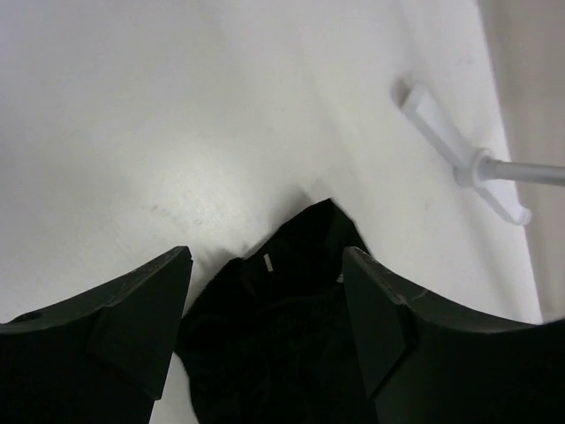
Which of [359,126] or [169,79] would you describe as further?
[359,126]

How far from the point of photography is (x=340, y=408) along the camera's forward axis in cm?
35.8

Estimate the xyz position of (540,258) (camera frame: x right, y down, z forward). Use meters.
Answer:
(0.518, 0.093, 0.668)

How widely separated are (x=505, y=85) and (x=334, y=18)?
1.101 feet

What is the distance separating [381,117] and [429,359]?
360 mm

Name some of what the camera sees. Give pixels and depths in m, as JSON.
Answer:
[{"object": "trousers", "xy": [282, 336], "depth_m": 0.305}]

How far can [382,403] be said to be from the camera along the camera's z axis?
0.094 m

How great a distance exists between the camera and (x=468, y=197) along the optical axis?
504 millimetres

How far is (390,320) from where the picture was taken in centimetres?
8.7

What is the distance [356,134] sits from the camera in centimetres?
37.1

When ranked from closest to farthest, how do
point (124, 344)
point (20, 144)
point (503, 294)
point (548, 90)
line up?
point (124, 344)
point (20, 144)
point (548, 90)
point (503, 294)

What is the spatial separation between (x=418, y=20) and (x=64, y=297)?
454 millimetres

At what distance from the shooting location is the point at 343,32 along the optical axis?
1.127 feet

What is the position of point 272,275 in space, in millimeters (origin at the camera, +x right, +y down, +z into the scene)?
(-8, 57, 308)

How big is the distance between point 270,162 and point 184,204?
0.089 metres

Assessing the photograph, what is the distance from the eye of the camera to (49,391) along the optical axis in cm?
6.0

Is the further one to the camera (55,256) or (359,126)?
(359,126)

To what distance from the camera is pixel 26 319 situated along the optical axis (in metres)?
0.072
